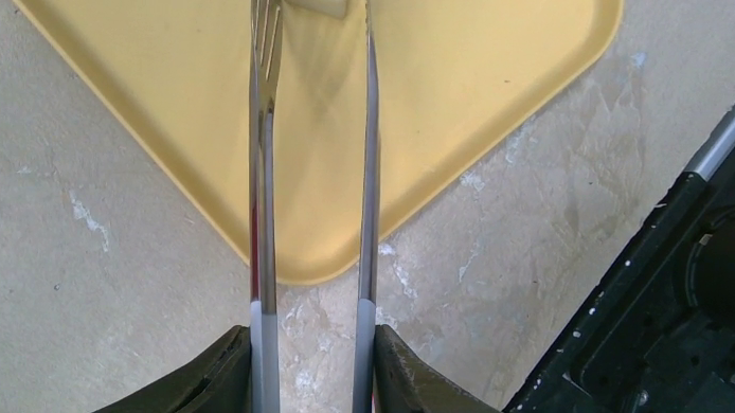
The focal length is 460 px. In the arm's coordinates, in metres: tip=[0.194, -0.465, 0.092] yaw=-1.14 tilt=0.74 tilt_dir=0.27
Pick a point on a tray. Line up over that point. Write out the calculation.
Tray: pixel (434, 95)
Going straight down, the gripper lands at: (298, 293)
Gap right in the image ≈ 0.064 m
Gap up in the image ≈ 0.095 m
Image right, in the arm's axes = (cos(yaw), sin(yaw)) = (cos(-1.14), sin(-1.14)) = (0.418, -0.909)
Image up, in the arm's axes = (-sin(yaw), cos(yaw)) = (0.909, 0.418)
Move = gap right × image right + gap up × image up = 0.064 × (0.418, -0.909) + 0.095 × (0.909, 0.418) = (0.113, -0.018) m
Target = tip + move = (0.194, -0.465) + (0.113, -0.018) = (0.307, -0.483) m
Distance to move = √(0.113² + (-0.018)²) = 0.114 m
Lined up before the move (within 0.02 m)? 0.114 ≥ 0.02, so no
